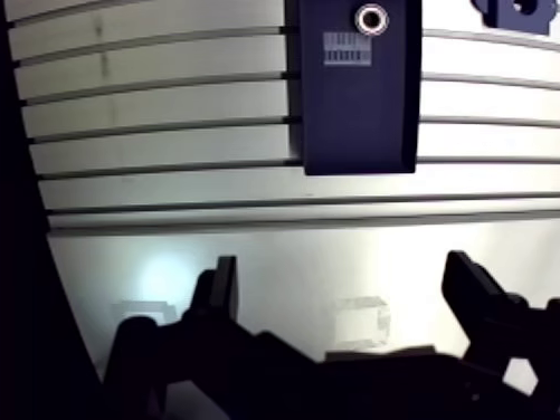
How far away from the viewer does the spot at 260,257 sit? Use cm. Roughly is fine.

~53 centimetres

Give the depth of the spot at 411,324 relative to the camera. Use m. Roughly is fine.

~0.59 metres

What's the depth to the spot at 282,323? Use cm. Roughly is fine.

~58 centimetres

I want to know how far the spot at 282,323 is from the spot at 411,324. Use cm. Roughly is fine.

~19 centimetres

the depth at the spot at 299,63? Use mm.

~424 millimetres

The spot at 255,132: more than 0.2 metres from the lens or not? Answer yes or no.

yes

